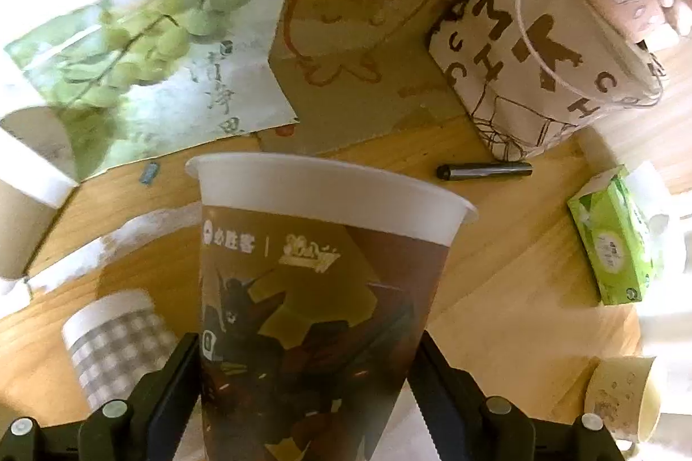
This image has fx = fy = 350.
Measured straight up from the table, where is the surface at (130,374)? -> It's 5.7 centimetres up.
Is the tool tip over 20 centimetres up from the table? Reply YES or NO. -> NO.
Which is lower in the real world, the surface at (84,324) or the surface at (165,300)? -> It's the surface at (165,300).
